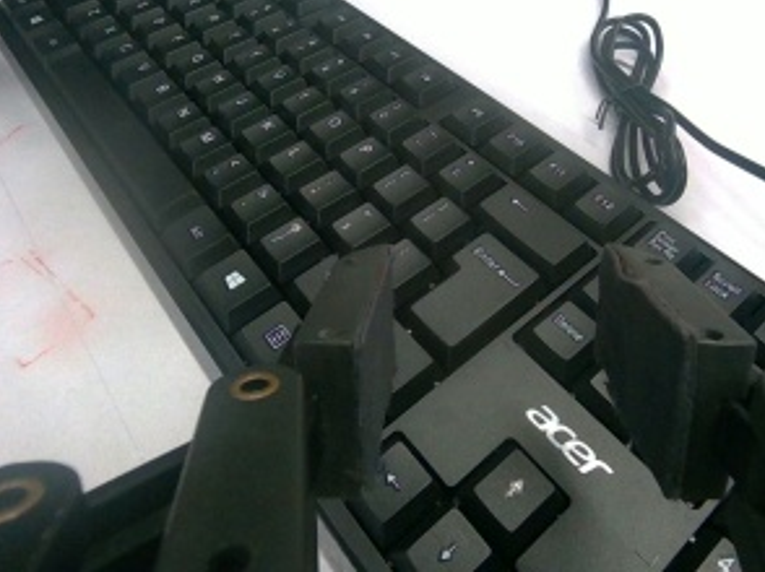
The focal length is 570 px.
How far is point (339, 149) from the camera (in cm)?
19.2
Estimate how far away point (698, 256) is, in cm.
16.0
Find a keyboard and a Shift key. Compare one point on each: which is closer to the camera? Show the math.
Keyboard: pixel (284, 141), depth ~ 19.4 cm
Shift key: pixel (487, 292), depth ~ 15.3 cm
Comparison: 15.3 < 19.4
Answer: Shift key
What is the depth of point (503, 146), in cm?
18.7
